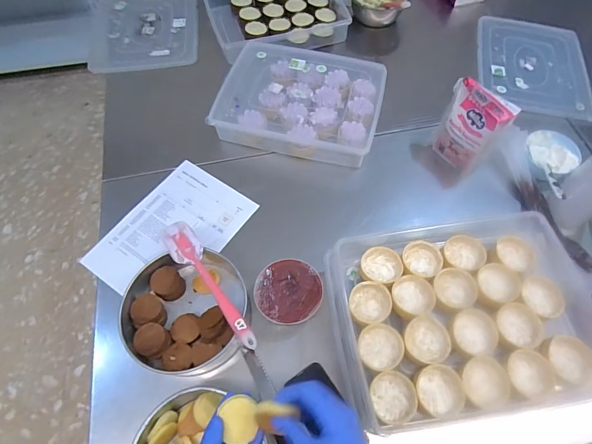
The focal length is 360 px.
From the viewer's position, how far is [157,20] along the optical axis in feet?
3.391

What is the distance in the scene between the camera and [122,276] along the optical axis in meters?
0.683

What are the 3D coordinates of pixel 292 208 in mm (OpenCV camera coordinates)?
(-5, -28, 758)

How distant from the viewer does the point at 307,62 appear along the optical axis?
2.894 ft

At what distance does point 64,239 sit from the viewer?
4.989 ft

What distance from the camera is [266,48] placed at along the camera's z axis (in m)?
0.888

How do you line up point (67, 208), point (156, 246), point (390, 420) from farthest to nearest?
point (67, 208)
point (156, 246)
point (390, 420)

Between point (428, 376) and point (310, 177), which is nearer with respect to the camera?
point (428, 376)

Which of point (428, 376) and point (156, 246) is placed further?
point (156, 246)

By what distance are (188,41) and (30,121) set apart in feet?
4.419

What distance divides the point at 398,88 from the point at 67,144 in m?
1.502

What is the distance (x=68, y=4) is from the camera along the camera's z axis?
1649 mm

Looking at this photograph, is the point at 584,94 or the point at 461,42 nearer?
the point at 584,94

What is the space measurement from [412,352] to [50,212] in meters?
1.624

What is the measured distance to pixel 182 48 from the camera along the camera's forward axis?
98.4 cm

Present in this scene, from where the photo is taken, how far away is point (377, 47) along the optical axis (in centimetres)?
102.2

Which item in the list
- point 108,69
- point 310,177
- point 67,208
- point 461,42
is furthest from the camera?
point 67,208

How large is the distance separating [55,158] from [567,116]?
1.937m

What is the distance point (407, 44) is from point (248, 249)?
0.886m

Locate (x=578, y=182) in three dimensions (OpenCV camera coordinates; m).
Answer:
(0.533, -0.075, 0.649)

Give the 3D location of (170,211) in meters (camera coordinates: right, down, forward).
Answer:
(-0.256, -0.022, 0.749)

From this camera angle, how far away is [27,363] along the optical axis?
1.306 meters

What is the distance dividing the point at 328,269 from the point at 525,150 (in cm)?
51.2
